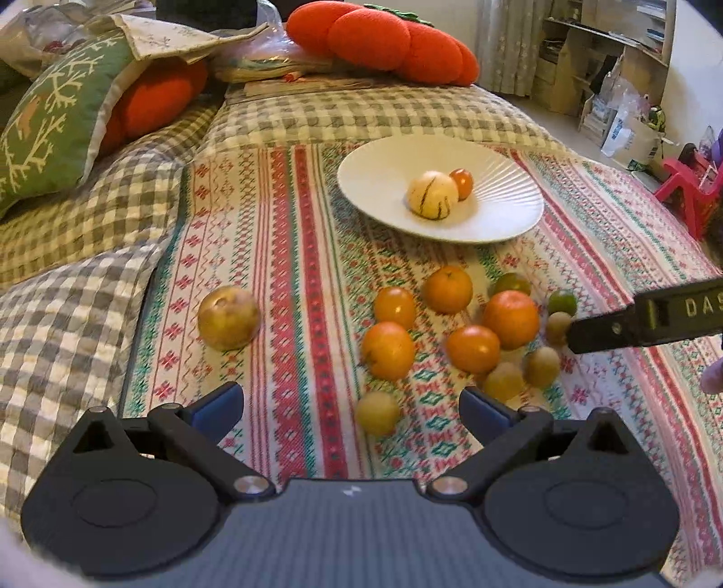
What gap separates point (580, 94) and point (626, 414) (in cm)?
257.6

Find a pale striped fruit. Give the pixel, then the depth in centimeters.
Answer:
(429, 195), 30.2 centimeters

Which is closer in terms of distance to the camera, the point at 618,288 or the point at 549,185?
the point at 618,288

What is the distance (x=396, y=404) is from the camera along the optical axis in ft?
0.651

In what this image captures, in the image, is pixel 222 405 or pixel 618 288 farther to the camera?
pixel 618 288

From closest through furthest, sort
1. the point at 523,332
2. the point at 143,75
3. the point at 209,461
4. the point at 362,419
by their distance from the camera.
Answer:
the point at 209,461
the point at 362,419
the point at 523,332
the point at 143,75

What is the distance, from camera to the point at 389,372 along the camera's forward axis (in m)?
0.212

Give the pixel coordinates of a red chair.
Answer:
[687, 191]

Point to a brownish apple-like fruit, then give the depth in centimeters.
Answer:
(228, 317), 22.7 centimeters

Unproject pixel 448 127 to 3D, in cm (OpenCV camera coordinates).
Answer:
(13.5, -25.3, 40.7)

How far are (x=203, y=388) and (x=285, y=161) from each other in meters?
0.291

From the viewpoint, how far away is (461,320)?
259mm

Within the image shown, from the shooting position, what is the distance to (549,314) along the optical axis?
24.7cm

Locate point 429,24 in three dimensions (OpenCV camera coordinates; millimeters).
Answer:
(147, -534, 448)

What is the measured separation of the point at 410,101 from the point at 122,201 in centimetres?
40.4

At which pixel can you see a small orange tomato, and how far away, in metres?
(462, 182), 0.332 metres

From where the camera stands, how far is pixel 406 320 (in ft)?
0.781

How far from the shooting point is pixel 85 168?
0.944ft

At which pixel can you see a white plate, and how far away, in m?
(383, 181), 0.347 m

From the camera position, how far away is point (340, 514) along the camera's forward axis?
52 millimetres

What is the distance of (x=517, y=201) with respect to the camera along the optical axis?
0.310m

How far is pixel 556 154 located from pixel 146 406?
2.067 ft

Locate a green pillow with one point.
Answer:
[50,131]
